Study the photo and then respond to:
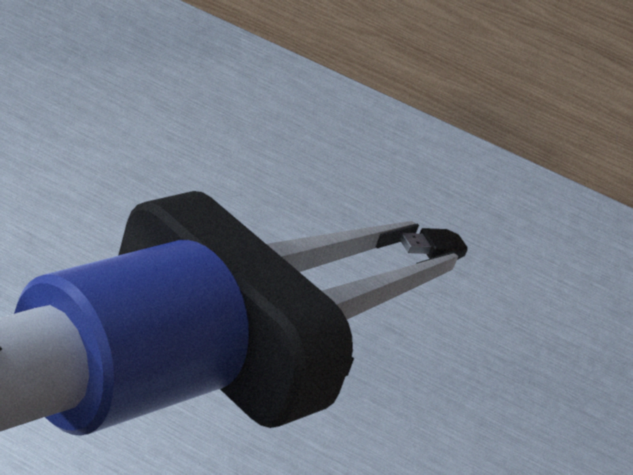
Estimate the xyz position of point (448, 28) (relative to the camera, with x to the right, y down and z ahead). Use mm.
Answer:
(161, -256, 1950)

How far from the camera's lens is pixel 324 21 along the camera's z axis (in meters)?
1.955

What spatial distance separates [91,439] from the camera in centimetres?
100.1

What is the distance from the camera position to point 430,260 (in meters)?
0.780

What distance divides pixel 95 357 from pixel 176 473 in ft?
1.242

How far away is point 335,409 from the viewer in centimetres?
101.2

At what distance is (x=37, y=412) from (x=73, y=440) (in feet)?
1.274

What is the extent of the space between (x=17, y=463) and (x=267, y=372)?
1.213 ft

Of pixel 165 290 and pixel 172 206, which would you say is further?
pixel 172 206

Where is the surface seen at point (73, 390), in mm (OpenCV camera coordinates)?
(-96, 60, 627)

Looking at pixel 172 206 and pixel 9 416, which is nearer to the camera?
pixel 9 416

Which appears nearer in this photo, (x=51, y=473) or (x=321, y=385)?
(x=321, y=385)

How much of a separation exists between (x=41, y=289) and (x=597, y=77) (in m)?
1.365

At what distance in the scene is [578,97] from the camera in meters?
1.896

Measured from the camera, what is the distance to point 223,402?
39.93 inches

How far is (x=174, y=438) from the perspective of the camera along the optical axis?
3.284 feet

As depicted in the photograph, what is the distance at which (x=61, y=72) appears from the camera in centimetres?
115.0
